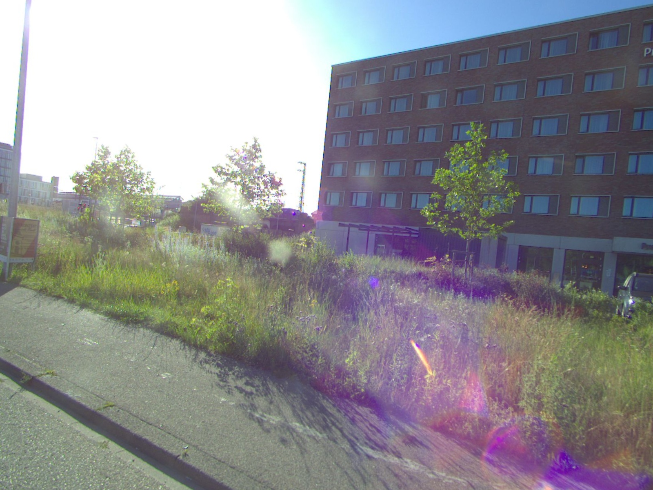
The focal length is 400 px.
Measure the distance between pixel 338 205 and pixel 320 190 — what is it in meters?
2.83

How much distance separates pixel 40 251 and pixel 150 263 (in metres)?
2.56

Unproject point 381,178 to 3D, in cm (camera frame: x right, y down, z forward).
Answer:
(540, -626, 3971)

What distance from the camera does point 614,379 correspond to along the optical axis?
4.94m

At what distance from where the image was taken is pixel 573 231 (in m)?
30.5

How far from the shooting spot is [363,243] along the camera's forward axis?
133ft

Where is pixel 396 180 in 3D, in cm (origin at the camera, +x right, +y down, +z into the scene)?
(672, -598, 3881)

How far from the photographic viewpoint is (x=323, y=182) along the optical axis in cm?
4354

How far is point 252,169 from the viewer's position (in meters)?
18.5

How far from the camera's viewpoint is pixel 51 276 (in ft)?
30.4

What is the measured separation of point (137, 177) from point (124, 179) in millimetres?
1809

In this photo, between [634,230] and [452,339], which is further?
[634,230]

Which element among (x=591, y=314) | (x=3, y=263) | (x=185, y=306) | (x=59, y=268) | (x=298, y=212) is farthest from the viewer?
(x=298, y=212)

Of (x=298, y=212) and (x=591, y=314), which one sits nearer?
(x=591, y=314)

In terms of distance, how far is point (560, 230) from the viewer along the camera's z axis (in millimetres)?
30968

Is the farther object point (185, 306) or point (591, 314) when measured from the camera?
point (591, 314)

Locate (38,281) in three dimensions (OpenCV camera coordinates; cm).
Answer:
(-577, 71, 805)

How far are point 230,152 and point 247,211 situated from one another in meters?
2.66

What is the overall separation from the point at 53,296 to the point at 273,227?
62691 millimetres

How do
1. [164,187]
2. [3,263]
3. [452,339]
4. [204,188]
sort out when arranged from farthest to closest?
[164,187]
[204,188]
[3,263]
[452,339]

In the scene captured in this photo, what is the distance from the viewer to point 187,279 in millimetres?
8980

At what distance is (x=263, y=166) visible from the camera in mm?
18912

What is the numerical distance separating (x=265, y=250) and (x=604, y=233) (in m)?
26.2
